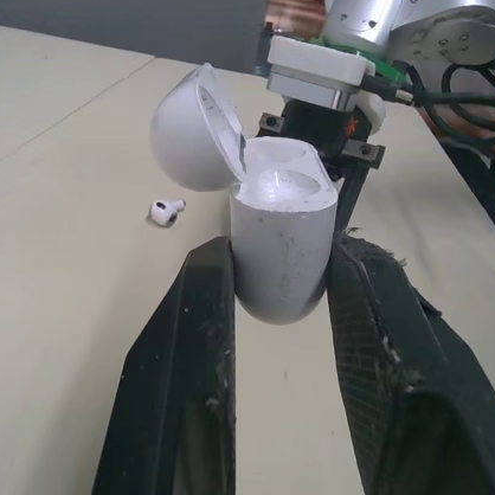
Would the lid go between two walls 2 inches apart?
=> Yes
